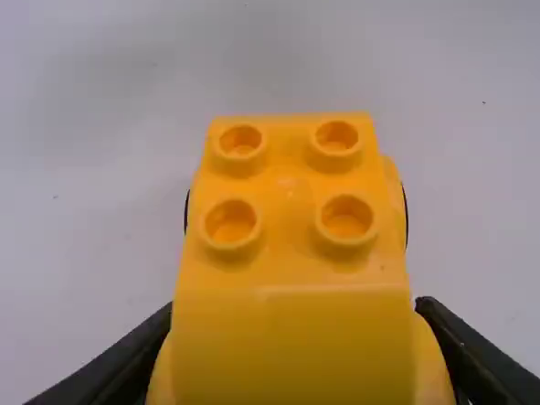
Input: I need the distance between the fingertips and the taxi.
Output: 0.048m.
